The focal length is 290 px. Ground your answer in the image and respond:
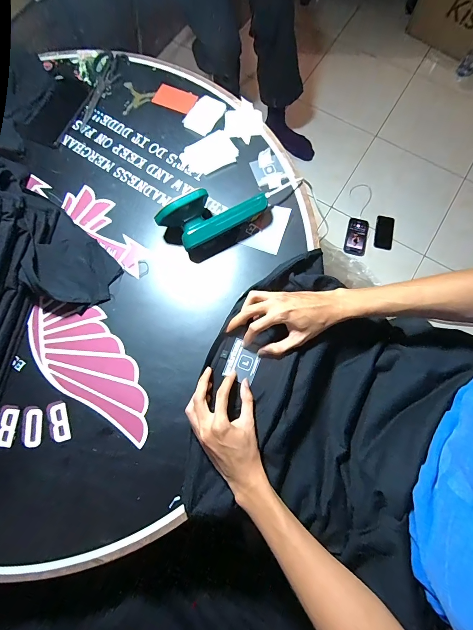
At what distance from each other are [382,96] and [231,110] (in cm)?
106.0

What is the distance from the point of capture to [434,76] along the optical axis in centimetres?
129.5

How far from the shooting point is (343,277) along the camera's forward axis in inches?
36.61

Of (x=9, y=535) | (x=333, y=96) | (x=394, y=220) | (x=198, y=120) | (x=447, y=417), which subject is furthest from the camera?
(x=333, y=96)

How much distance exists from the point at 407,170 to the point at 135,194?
116.5 centimetres

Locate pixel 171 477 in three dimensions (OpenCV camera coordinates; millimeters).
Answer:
(-99, 250, 451)

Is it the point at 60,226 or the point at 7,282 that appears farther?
the point at 60,226

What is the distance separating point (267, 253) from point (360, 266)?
486mm

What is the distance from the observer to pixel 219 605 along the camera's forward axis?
52.7cm

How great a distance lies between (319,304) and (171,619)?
58.9 cm

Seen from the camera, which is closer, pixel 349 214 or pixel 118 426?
pixel 118 426

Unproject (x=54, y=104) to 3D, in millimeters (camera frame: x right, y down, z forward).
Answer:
(-376, -436, 607)

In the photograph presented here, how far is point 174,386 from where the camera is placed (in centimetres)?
47.8

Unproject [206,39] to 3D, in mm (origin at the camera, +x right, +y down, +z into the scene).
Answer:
(-108, -1005, 1069)

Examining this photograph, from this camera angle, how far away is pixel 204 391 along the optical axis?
1.440ft

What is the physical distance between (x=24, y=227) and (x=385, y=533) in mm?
684

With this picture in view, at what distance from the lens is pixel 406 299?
41.6 cm

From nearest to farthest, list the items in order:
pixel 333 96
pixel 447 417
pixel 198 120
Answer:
pixel 447 417, pixel 198 120, pixel 333 96

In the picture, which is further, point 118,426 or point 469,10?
point 469,10

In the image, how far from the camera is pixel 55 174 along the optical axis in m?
0.579

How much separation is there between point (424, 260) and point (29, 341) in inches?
48.85

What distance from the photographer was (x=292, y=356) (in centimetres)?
47.2

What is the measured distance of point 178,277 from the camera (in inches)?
20.73
